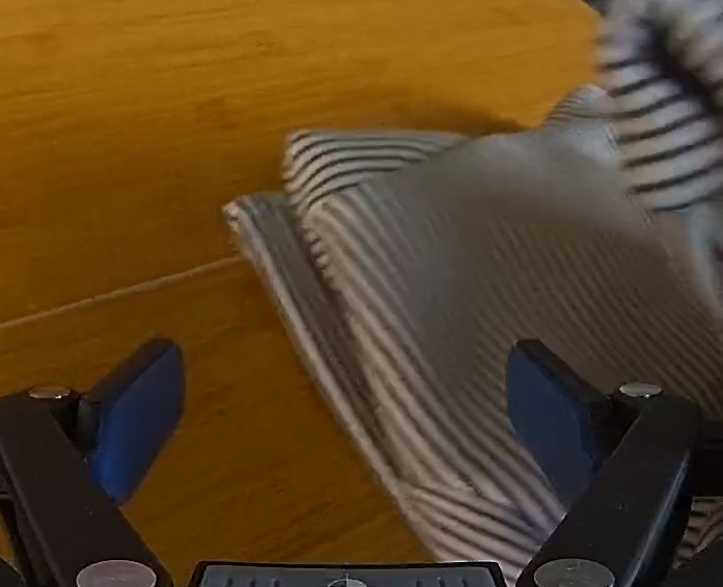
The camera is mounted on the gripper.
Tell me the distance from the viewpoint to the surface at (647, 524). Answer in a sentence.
The surface at (647, 524) has a depth from the camera of 70 mm.

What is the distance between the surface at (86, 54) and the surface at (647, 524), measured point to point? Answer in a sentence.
The segment joining the surface at (86, 54) and the surface at (647, 524) has a length of 275 mm.

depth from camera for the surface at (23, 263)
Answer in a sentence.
In this image, the depth of the surface at (23, 263) is roughly 204 mm.

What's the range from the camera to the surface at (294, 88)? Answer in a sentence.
From the viewpoint of this photo, the surface at (294, 88) is 306 mm away.

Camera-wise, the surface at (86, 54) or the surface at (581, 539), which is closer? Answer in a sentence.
In the depth comparison of the surface at (86, 54) and the surface at (581, 539), the closer one is the surface at (581, 539).

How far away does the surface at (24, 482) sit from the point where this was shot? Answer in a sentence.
The surface at (24, 482) is at a depth of 78 mm.

